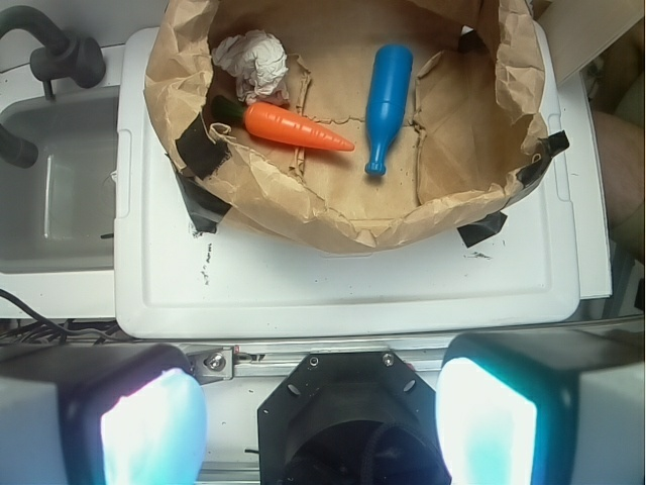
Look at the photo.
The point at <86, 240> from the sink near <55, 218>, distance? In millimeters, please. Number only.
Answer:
49
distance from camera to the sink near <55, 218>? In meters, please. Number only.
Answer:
0.368
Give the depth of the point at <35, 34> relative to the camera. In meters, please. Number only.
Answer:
0.250
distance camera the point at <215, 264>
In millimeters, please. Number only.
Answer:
290
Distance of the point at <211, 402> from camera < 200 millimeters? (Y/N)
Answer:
N
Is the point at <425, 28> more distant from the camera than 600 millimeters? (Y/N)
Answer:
N
